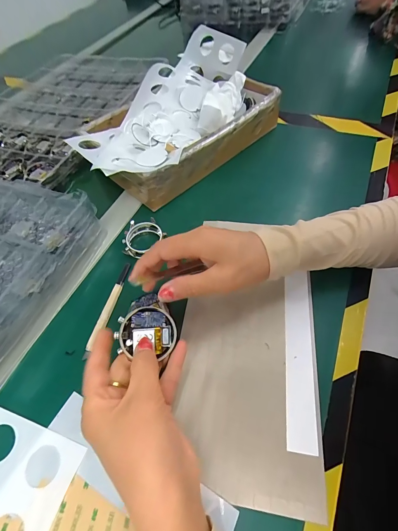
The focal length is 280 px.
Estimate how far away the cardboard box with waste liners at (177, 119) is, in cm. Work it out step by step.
Edges: (91, 169), (244, 41)
Actual size parallel to the image plane: about 30.6 cm
Size in pixels = sqrt((244 - 91)^2 + (169 - 41)^2) = 199 px
Distance from the camera = focal length * actual size / size in pixels = 280 * 30.6 / 199 = 43.1 cm
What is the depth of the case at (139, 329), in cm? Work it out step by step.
Edges: (114, 334), (177, 334)
Actual size parallel to the image plane: about 5.3 cm
Size in pixels = 177 - 114 = 63 px
Distance from the camera = focal length * actual size / size in pixels = 280 * 5.3 / 63 = 23.6 cm
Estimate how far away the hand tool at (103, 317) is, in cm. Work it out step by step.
Edges: (130, 265), (84, 359)
Actual size parallel to the image plane: about 11.5 cm
Size in pixels = sqrt((130 - 84)^2 + (359 - 265)^2) = 105 px
Distance from the camera = focal length * actual size / size in pixels = 280 * 11.5 / 105 = 30.7 cm
